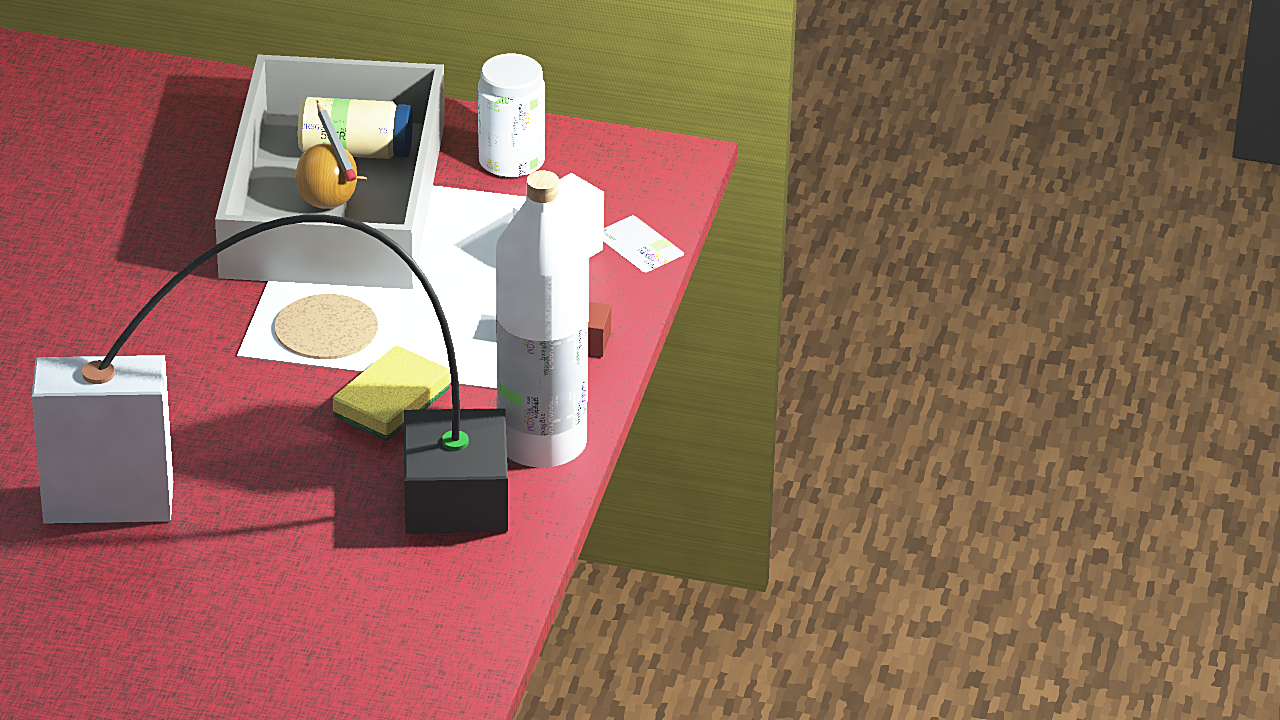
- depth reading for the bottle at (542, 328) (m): 4.0
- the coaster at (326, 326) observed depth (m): 4.2
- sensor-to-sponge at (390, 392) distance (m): 4.1
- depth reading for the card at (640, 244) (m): 4.3
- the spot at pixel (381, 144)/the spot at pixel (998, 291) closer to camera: spot at pixel (381, 144)
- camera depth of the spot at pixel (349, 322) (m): 4.2
